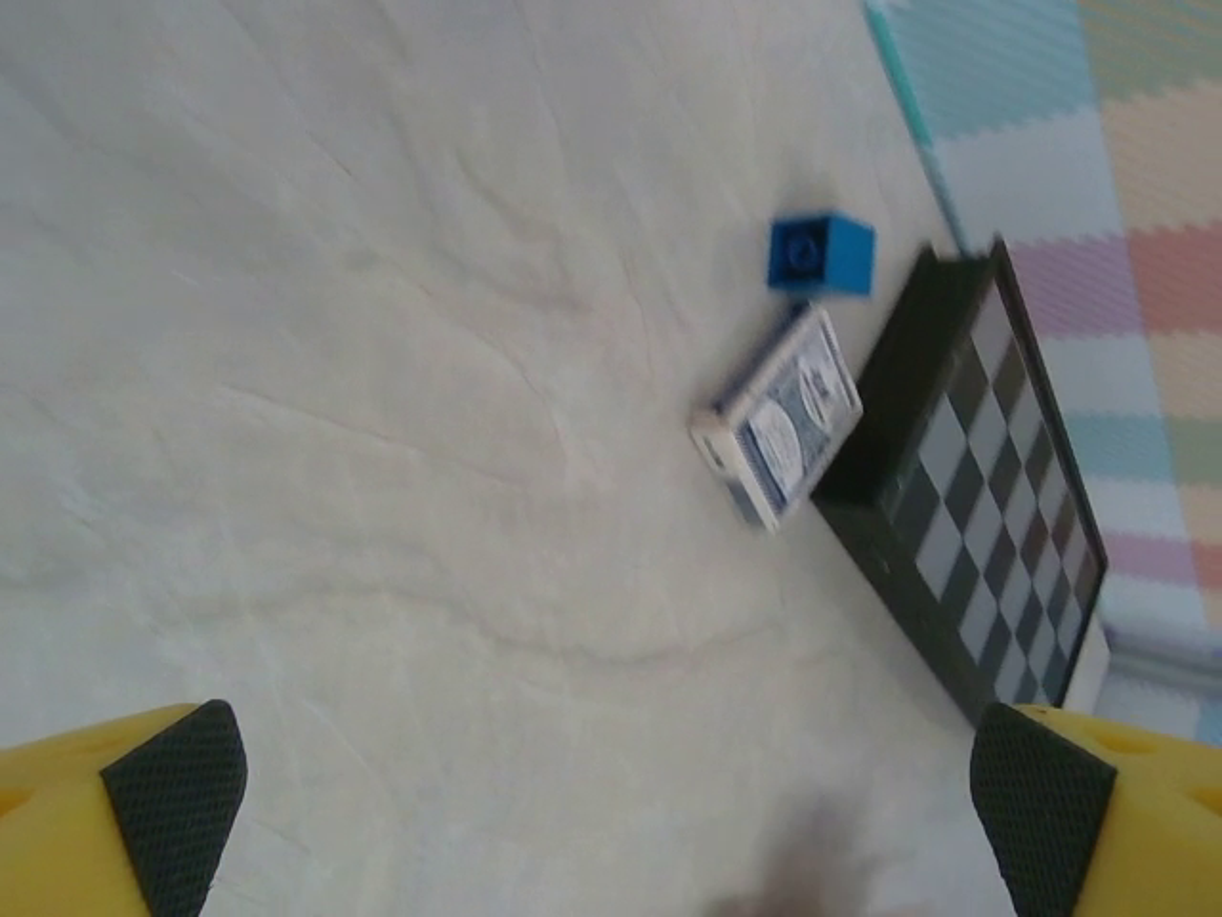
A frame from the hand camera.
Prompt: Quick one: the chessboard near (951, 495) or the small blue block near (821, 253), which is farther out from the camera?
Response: The chessboard.

